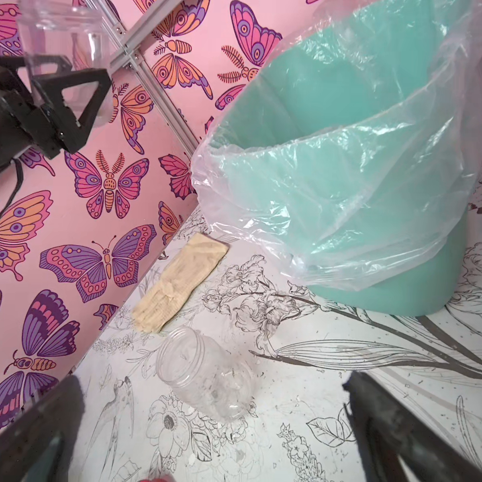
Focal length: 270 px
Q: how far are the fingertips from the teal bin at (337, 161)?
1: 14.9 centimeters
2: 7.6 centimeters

1

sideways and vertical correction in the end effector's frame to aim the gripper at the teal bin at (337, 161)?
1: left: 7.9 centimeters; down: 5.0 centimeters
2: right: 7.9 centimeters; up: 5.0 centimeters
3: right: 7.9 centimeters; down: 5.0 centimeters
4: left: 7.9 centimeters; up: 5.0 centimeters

2

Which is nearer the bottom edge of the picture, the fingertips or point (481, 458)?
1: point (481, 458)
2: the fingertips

1

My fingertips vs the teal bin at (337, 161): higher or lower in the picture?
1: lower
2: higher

1

